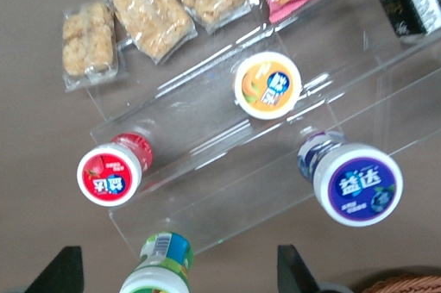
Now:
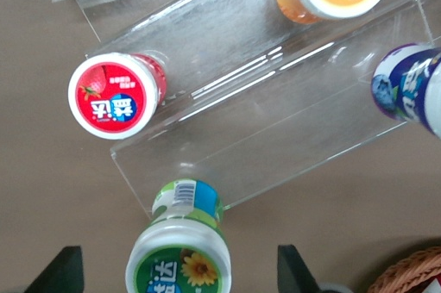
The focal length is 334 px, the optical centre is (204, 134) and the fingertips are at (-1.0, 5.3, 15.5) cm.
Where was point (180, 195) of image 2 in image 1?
[158, 246]
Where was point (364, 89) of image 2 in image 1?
[294, 162]
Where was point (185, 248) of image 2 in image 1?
[154, 289]
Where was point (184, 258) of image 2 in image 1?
out of view
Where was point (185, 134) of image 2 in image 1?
[164, 197]
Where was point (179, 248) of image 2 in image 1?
[150, 289]
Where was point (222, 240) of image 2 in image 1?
[183, 281]
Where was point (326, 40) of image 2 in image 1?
[264, 127]
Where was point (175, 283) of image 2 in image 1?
out of view
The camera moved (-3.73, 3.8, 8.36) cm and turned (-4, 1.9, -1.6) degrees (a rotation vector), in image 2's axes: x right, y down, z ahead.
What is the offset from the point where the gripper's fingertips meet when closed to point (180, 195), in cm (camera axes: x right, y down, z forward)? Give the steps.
Match in image 1: (158, 246)
Lens distortion: small
Corrected for the turn = (158, 246) rotated by (4, -1.9, 1.6) degrees = (145, 220)
Disparity in x = 145 - 180 = -35 px
Pixels from centre = 145 - 204 = -59 px
Depth = (focal length · move right - pixels from centre · move ahead) / disparity = (334 · (-3.73) - (-59) · 8.36) / (-35) = (-1245.82 - (-493.24)) / (-35) = -752.58 / (-35) = 21.5 cm
Right of the camera = (x - centre x) · depth / focal length = (180 - 204) · 21.5 / 334 = -1.5 cm
Down from the camera = (y - centre y) · depth / focal length = (195 - 134) · 21.5 / 334 = 3.9 cm
From the fingertips = (right, down, depth) - fingertips = (-1.5, 3.9, 21.5) - (-1.0, 5.3, 15.5) = (-0.5, -1.4, 6.0) cm
Between the fingers? no
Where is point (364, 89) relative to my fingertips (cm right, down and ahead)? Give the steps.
Match in image 1: (294, 162)
Lens distortion: small
Corrected for the turn = (294, 162) rotated by (4, -1.9, 1.6) degrees = (281, 141)
Disparity in x = 281 - 364 = -83 px
Pixels from centre = 281 - 204 = 77 px
Depth = (focal length · move right - pixels from centre · move ahead) / disparity = (334 · (-3.73) - 77 · 8.36) / (-83) = (-1245.82 - 643.72) / (-83) = -1889.54 / (-83) = 22.8 cm
Right of the camera ≈ 11.1 cm
Down from the camera ≈ -3.2 cm
From the fingertips = (right, down, depth) - fingertips = (11.1, -3.2, 22.8) - (-1.0, 5.3, 15.5) = (12.1, -8.5, 7.3) cm
Between the fingers? no
